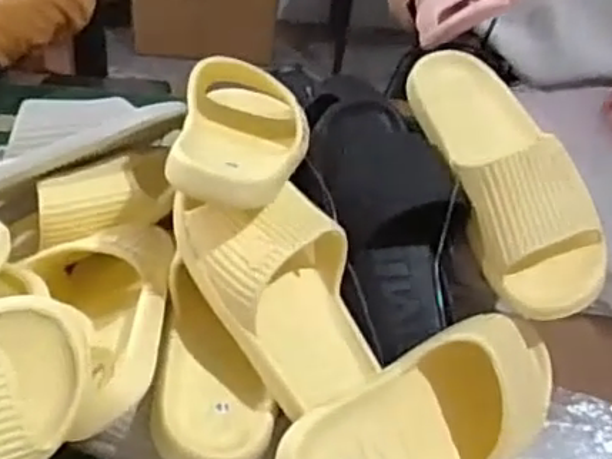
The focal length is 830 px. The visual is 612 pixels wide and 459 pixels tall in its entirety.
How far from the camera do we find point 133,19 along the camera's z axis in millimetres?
2284

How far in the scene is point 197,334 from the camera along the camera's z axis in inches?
24.18

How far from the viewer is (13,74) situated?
1.071m

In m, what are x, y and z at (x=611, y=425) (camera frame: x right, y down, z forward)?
(0.241, 0.155, 0.652)

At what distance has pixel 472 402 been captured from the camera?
0.572m

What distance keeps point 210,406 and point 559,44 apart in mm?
815

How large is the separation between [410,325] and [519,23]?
672 millimetres

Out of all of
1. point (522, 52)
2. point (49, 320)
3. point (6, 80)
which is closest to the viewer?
point (49, 320)

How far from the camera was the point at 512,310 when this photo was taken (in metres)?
0.631

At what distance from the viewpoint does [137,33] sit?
2.303 m

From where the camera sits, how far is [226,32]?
2305 millimetres

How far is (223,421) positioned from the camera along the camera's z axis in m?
0.576

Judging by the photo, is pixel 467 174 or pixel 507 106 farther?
pixel 507 106

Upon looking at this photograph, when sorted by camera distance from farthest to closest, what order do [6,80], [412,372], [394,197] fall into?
[6,80] → [394,197] → [412,372]

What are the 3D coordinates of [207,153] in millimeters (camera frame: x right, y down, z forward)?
(-69, -53, 583)

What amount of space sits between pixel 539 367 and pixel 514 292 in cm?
6.4

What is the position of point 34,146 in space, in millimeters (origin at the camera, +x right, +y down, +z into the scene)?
(-223, -69, 686)

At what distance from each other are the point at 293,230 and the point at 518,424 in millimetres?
228

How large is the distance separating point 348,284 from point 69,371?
21.6 cm

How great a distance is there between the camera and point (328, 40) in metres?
2.408

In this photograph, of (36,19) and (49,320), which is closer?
(49,320)

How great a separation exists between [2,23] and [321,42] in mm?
1477

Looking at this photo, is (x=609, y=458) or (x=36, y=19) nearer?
(x=609, y=458)
